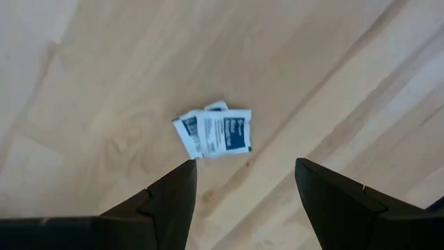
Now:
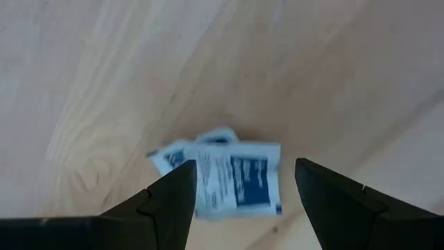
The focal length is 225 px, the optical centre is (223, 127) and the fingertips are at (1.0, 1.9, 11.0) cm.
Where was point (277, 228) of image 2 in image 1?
[249, 163]
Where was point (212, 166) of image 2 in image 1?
[212, 126]
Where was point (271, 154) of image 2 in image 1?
[246, 115]
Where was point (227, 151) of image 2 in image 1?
[221, 115]
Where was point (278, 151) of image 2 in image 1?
[250, 112]
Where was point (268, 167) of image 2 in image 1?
[244, 122]
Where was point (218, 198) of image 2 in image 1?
[215, 146]
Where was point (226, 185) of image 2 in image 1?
[220, 137]
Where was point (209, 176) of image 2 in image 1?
[210, 132]
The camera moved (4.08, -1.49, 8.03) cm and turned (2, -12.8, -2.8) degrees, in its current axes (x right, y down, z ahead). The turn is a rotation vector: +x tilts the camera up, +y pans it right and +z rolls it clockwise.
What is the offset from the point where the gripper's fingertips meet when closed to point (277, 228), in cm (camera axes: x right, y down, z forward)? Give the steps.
In image 1: (249, 163)
Lens distortion: small
Without the rotation = (249, 163) rotated by (-2, 12.8, 2.8) degrees = (300, 176)
Shift in y = 176 − 228 = -52 px
Pixels from centre = 176 − 127 = 49 px
Depth = (focal length × move down − pixels from centre × move ahead) ÷ shift = (225 × (-1.49) − 49 × 8.03) ÷ (-52) = (-335.25 − 393.47) ÷ (-52) = -728.72 ÷ (-52) = 14.0 cm
Right of the camera = (x − centre x) × depth ÷ focal length = (277 − 223) × 14.0 ÷ 225 = 3.4 cm
Down from the camera = (y − centre y) × depth ÷ focal length = (228 − 127) × 14.0 ÷ 225 = 6.3 cm
Offset = (right, down, depth) − fingertips = (3.4, 6.3, 14.0) − (1.0, 1.9, 11.0) = (2.4, 4.4, 3.0) cm
Is that point where the fingertips would close? no
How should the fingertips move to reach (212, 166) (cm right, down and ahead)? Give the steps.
In image 1: (212, 126)
Lens distortion: small
Without the rotation = (212, 126) rotated by (-2, 12.8, 2.8) degrees = (263, 135)
Shift in x = 263 − 212 = 51 px
Pixels from centre = 263 − 223 = 40 px
Depth = (focal length × move right − pixels from centre × move ahead) ÷ shift = (225 × 4.08 − 40 × 8.03) ÷ 51 = (918 − 321.2) ÷ 51 = 596.8 ÷ 51 = 11.7 cm
Right of the camera = (x − centre x) × depth ÷ focal length = (212 − 223) × 11.7 ÷ 225 = -0.6 cm
Down from the camera = (y − centre y) × depth ÷ focal length = (166 − 127) × 11.7 ÷ 225 = 2.0 cm
Offset = (right, down, depth) − fingertips = (-0.6, 2.0, 11.7) − (1.0, 1.9, 11.0) = (-1.6, 0.1, 0.7) cm
Is that point where the fingertips would close? maybe
